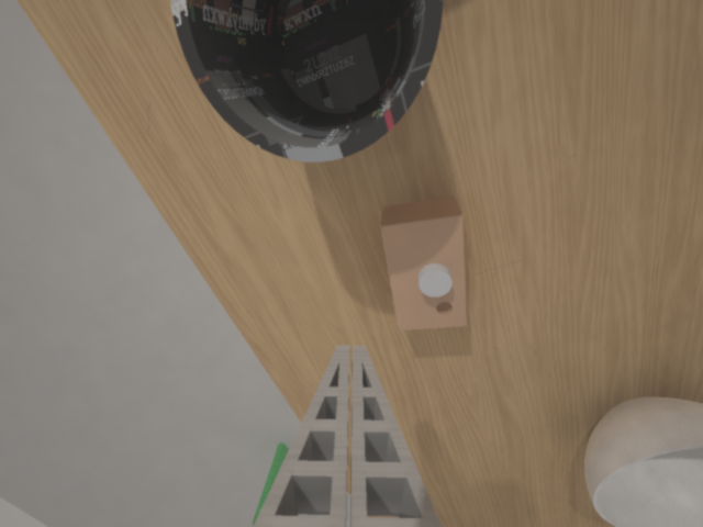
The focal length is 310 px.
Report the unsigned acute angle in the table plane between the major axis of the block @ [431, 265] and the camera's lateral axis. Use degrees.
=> 78
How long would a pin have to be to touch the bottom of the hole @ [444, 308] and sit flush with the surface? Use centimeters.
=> 0.4
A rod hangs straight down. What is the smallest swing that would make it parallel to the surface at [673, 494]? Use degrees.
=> 26
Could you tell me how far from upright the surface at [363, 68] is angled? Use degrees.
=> 90
